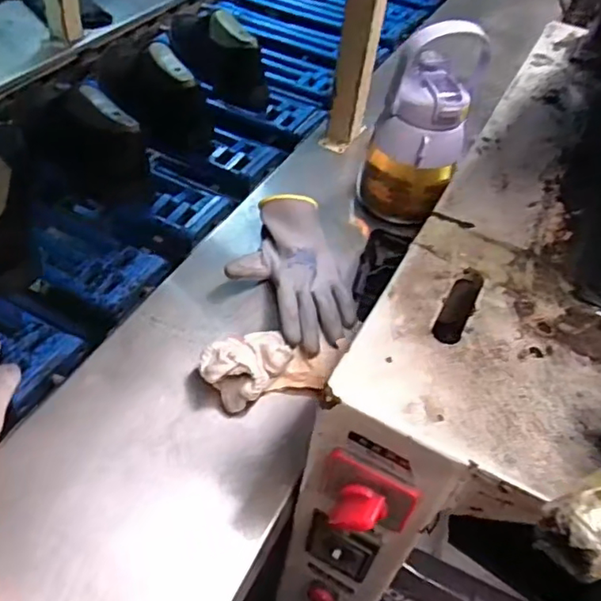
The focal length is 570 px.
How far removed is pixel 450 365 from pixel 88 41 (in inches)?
36.47

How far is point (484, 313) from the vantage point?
41.2 cm

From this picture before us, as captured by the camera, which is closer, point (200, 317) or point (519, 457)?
point (519, 457)

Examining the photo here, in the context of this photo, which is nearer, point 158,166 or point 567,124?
point 567,124

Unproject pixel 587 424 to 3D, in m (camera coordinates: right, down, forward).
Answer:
(0.174, 0.075, 0.359)

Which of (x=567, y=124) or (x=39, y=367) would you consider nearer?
(x=39, y=367)

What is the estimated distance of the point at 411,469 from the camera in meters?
0.363

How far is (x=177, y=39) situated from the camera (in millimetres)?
1025

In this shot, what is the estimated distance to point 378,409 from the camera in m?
0.349

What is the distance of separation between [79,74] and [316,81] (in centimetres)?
42.0

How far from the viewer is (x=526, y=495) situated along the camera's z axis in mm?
325

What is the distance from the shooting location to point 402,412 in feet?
1.147

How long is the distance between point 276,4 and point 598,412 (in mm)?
1215

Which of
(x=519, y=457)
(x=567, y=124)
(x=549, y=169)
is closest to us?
(x=519, y=457)

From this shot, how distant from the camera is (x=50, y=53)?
945 mm

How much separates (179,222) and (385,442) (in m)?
0.456

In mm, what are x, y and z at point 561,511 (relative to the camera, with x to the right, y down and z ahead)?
(107, 87, 243)

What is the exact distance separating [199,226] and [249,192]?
0.093 metres

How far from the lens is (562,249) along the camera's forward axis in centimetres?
47.3

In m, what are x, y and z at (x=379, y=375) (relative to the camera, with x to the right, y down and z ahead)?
(0.050, 0.048, 0.367)

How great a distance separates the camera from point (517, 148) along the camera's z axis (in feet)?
1.898

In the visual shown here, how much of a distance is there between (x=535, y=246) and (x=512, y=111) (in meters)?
0.229

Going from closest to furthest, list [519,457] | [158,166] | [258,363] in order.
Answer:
[519,457]
[258,363]
[158,166]
